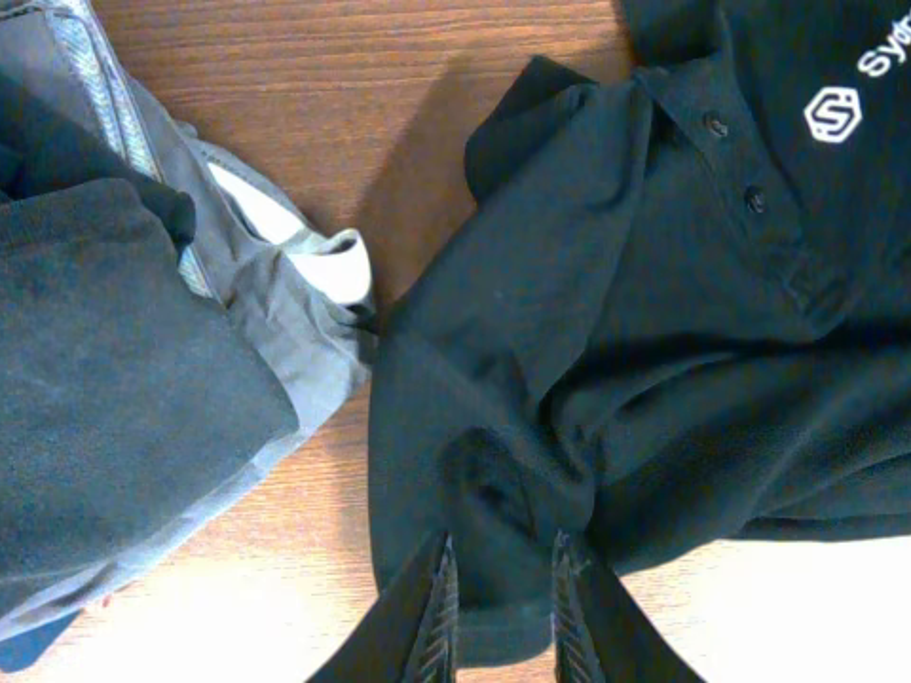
Does reaching the tiny white logo at (x=836, y=110) mean moving the hand left or right? Right!
Would moving the gripper 12 inches in its pointing direction leave it still before the tiny white logo at (x=836, y=110)? Yes or no? No.
Is the black fabric at (x=93, y=399) sitting left or right of the fingertips? Left for the black fabric at (x=93, y=399).
how far sideways is the grey garment at (x=38, y=38) from the tool tip
Give it in inches. Roughly 6.6 inches left for the grey garment at (x=38, y=38).
wrist cam: the tiny white logo at (x=836, y=110) above or below the jaws' center line, how far
Give it in inches. Go 1.8 inches up.
Looking down the gripper's axis, how far ahead of the tips is the black fabric at (x=93, y=399) in inches? It's 3.5 inches.
